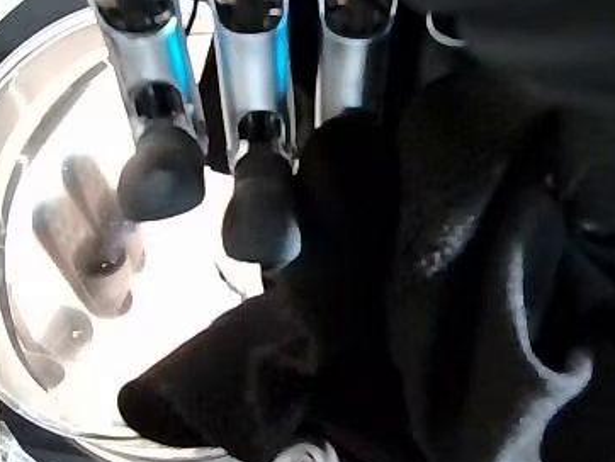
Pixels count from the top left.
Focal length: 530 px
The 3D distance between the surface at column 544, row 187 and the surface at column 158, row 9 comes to 7.6 centimetres.
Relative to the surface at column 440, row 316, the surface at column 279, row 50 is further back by 2.4 centimetres.
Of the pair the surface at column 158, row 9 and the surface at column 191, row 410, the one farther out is the surface at column 191, row 410.
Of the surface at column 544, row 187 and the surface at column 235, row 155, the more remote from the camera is the surface at column 235, row 155.
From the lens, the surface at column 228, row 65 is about 11.9 centimetres away.
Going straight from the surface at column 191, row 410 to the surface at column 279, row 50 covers 8.6 centimetres.
